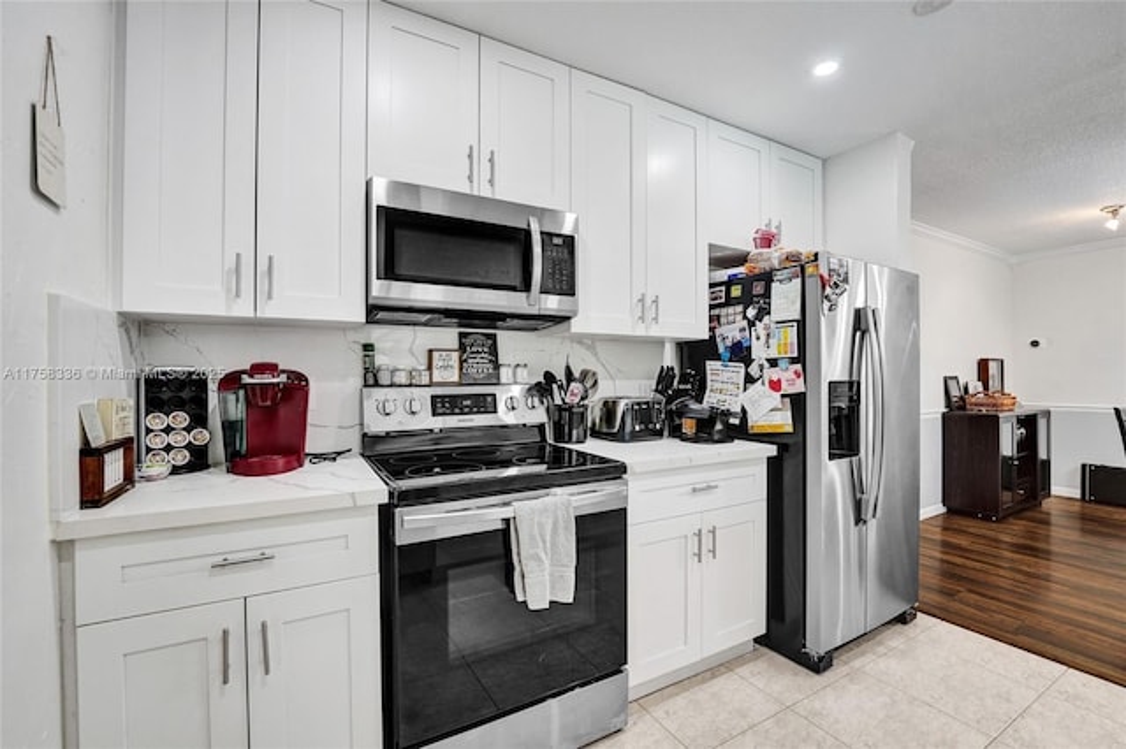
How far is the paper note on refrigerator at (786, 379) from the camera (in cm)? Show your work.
Opposite edges: (761, 379), (805, 379)
Actual size: about 18.5 cm
Size in pixels = 805 - 761 = 44 px
Focal length: about 510 px
Distance = focal length * actual size / size in pixels = 510 * 18.5 / 44 = 214.4 cm
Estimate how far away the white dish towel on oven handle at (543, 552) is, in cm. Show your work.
Opposite edges: (541, 496), (545, 609)
Actual size: about 33.8 cm
Size in pixels = sqrt((545 - 541)^2 + (609 - 496)^2) = 113 px
Distance = focal length * actual size / size in pixels = 510 * 33.8 / 113 = 152.5 cm
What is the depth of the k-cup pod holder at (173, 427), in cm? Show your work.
Opposite edges: (173, 367), (173, 474)
Actual size: about 32.7 cm
Size in pixels = 474 - 367 = 107 px
Distance = focal length * actual size / size in pixels = 510 * 32.7 / 107 = 155.9 cm
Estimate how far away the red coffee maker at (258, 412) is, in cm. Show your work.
Opposite edges: (263, 362), (263, 476)
Actual size: about 34.1 cm
Size in pixels = 476 - 362 = 114 px
Distance = focal length * actual size / size in pixels = 510 * 34.1 / 114 = 152.6 cm
